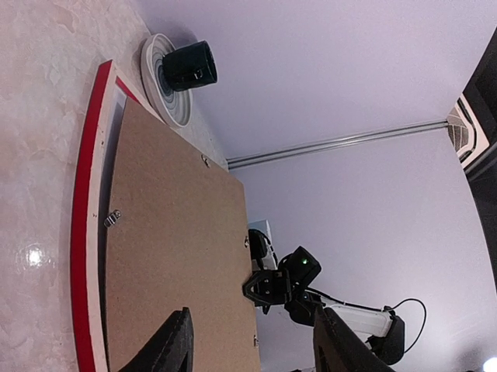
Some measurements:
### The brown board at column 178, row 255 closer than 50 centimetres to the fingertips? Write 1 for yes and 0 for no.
1

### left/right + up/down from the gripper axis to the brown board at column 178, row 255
8.3 centimetres to the left and 12.2 centimetres down

